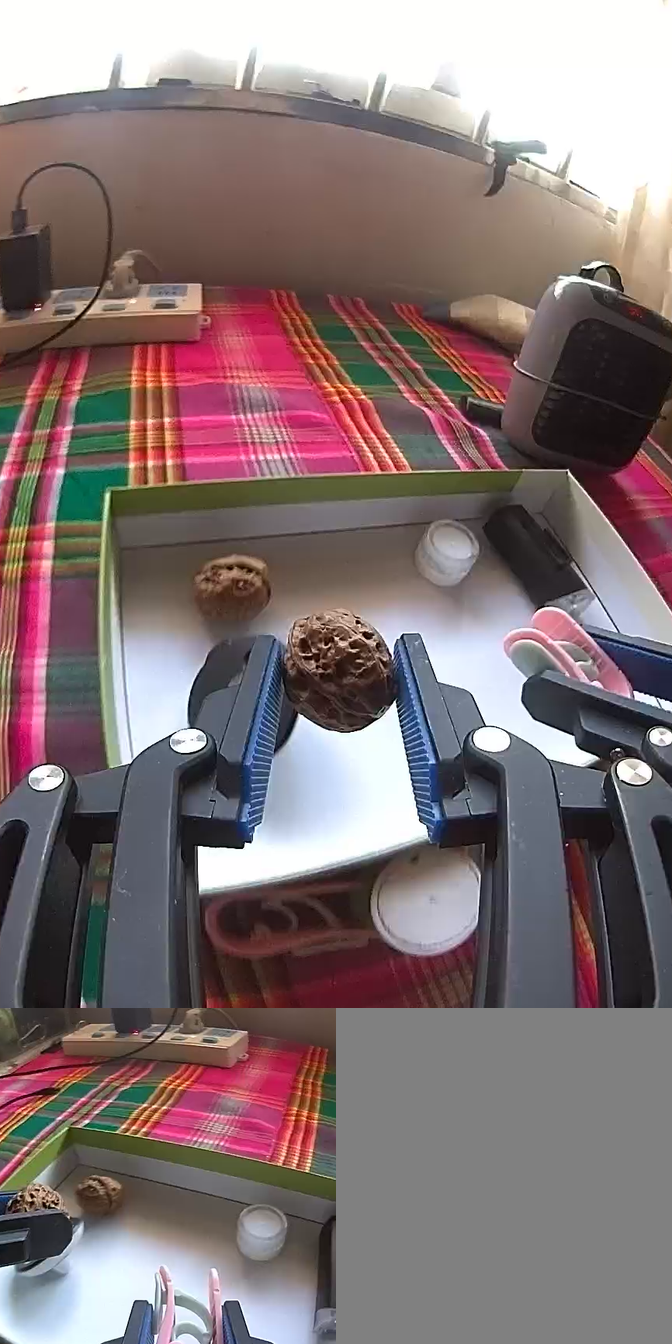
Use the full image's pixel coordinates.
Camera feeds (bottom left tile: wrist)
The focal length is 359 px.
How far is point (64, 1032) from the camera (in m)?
0.556
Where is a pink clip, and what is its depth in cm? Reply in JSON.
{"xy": [165, 1343], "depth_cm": 10.7}
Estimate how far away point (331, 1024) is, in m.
0.419
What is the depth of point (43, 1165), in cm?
22.7
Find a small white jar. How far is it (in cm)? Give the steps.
Pixel: (262, 1232)
Opposite edges: (259, 1261), (263, 1204)
Size in the image = √((263 - 259)² + (1261 - 1204)²) = 57 px
True size ≈ 3.1 cm
Depth = focal length · true size / size in the image = 359 · 3.1 / 57 = 19.5 cm
